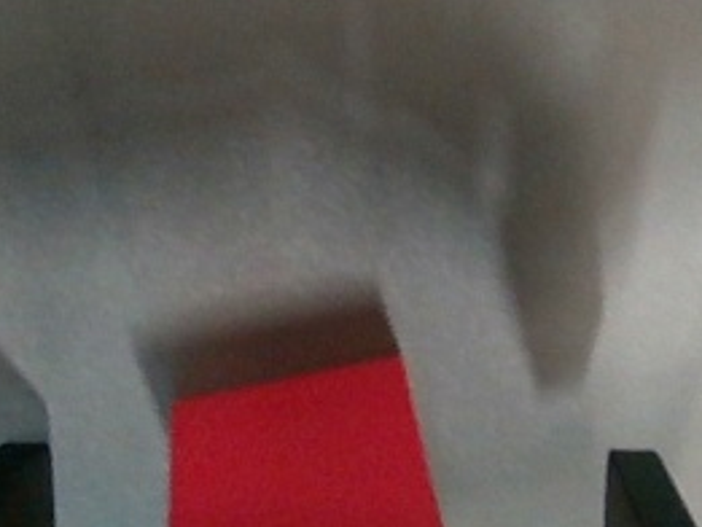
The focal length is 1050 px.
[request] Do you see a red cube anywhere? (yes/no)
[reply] yes
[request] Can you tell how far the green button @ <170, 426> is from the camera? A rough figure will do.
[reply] There isn't a green button in this view.
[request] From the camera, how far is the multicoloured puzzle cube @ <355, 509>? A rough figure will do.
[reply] I can't tell, because I don't see any multicoloured puzzle cube.
